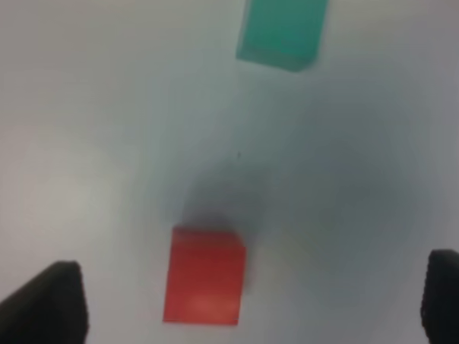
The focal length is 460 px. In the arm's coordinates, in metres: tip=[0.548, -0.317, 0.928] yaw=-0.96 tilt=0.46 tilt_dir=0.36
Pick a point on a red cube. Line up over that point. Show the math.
Red cube: pixel (204, 275)
Going straight down, the gripper lands at: (196, 222)
Gap right in the picture: about 0.001 m
Gap up in the picture: about -0.024 m
Picture right, in the arm's axes = (cos(yaw), sin(yaw)) = (cos(-0.96), sin(-0.96)) = (0.574, -0.819)
Picture up, in the arm's axes = (-sin(yaw), cos(yaw)) = (0.819, 0.574)
Move = gap right * picture right + gap up * picture up = 0.001 * (0.574, -0.819) + (-0.024) * (0.819, 0.574) = (-0.019, -0.015) m
New position = tip + move = (0.548, -0.317) + (-0.019, -0.015) = (0.529, -0.332) m
Distance to move = sqrt((-0.019)^2 + (-0.015)^2) = 0.024 m
Lined up already (within 0.02 m)? 0.024 >= 0.02, so no
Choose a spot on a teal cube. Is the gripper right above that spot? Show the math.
Teal cube: pixel (284, 23)
Going straight down, the gripper lands at: (196, 222)
Gap right in the picture: about 0.043 m
Gap up in the picture: about 0.109 m
Picture right, in the arm's axes = (cos(yaw), sin(yaw)) = (cos(-0.96), sin(-0.96)) = (0.574, -0.819)
Picture up, in the arm's axes = (-sin(yaw), cos(yaw)) = (0.819, 0.574)
Move = gap right * picture right + gap up * picture up = 0.043 * (0.574, -0.819) + 0.109 * (0.819, 0.574) = (0.114, 0.027) m
New position = tip + move = (0.548, -0.317) + (0.114, 0.027) = (0.662, -0.290) m
Distance to move = sqrt(0.114^2 + 0.027^2) = 0.117 m
Lined up (within 0.02 m)? 0.117 >= 0.02, so no
